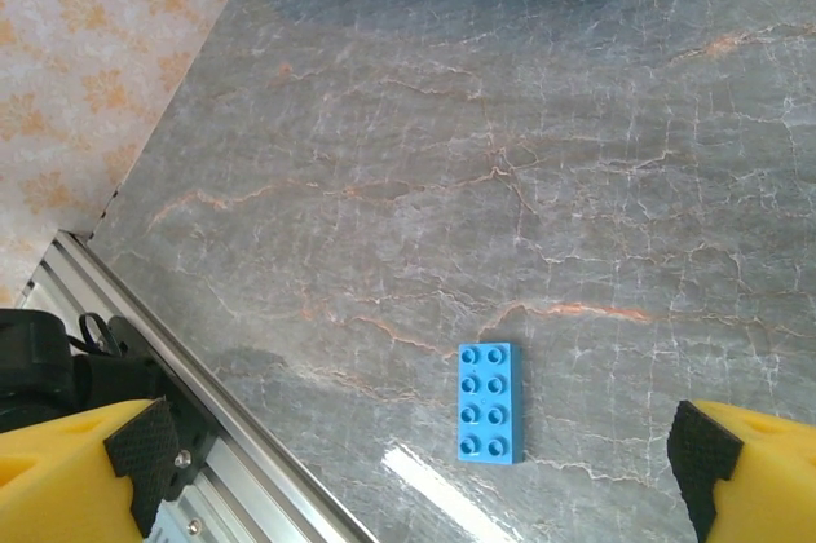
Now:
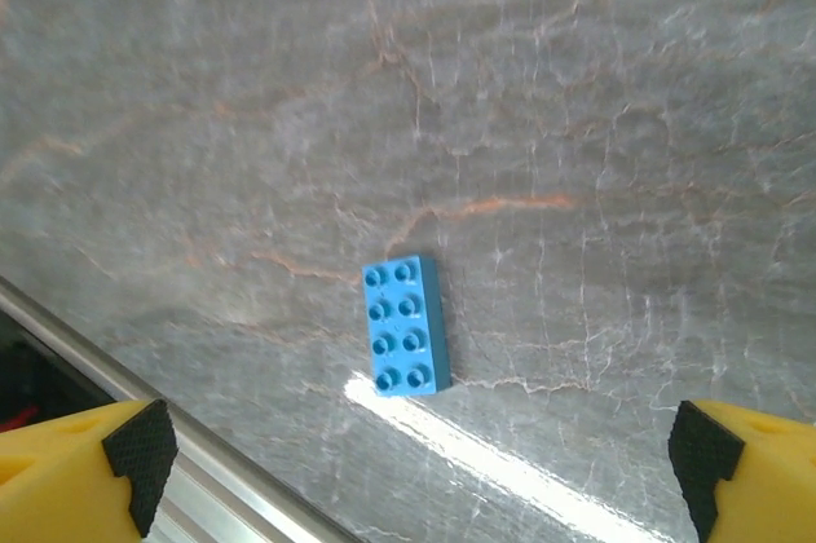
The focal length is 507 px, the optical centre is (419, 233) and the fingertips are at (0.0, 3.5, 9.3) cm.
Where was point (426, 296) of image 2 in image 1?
[512, 378]
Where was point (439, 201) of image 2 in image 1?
[530, 298]
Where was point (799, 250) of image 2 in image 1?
out of view
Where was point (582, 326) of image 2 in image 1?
[647, 427]
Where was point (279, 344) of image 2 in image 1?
[374, 398]
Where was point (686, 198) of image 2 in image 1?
[749, 330]
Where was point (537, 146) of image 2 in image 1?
[620, 265]
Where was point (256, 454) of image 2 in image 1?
[339, 493]
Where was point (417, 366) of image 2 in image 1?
[497, 438]
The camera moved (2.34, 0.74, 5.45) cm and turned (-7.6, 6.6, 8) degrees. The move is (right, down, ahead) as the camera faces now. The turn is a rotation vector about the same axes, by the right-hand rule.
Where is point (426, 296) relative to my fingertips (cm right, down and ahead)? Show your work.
Match in image 1: (512, 378)
Lens distortion: small
With the camera's turn undone = (512, 378) rotated by (7.6, -6.6, -8) degrees = (465, 296)
Parallax in x = 465 - 426 = 39 px
Pixels from centre = 465 - 419 = 46 px
Depth = (focal length * move right - pixels from centre * move ahead) / parallax = (507 * 2.34 - 46 * 5.45) / 39 = (1186.38 - 250.7) / 39 = 935.68 / 39 = 24.0 cm
Right of the camera = (x - centre x) * depth / focal length = (426 - 419) * 24.0 / 507 = 0.3 cm
Down from the camera = (y - centre y) * depth / focal length = (296 - 233) * 24.0 / 507 = 3.0 cm
From the fingertips = (right, down, depth) - fingertips = (0.3, 3.0, 24.0) - (0.0, 3.5, 9.3) = (0.3, -0.5, 14.7) cm
Would closing now pinch that exact spot? no
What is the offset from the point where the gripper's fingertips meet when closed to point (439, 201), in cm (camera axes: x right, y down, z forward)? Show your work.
Match in image 1: (530, 298)
Lens distortion: small
With the camera's turn undone = (530, 298) rotated by (7.6, -6.6, -8) degrees = (473, 218)
Parallax in x = 473 - 439 = 34 px
Pixels from centre = 473 - 419 = 54 px
Depth = (focal length * move right - pixels from centre * move ahead) / parallax = (507 * 2.34 - 54 * 5.45) / 34 = (1186.38 - 294.3) / 34 = 892.08 / 34 = 26.2 cm
Right of the camera = (x - centre x) * depth / focal length = (439 - 419) * 26.2 / 507 = 1.0 cm
Down from the camera = (y - centre y) * depth / focal length = (201 - 233) * 26.2 / 507 = -1.7 cm
From the fingertips = (right, down, depth) - fingertips = (1.0, -1.7, 26.2) - (0.0, 3.5, 9.3) = (1.0, -5.2, 16.9) cm
Would closing now pinch that exact spot? no
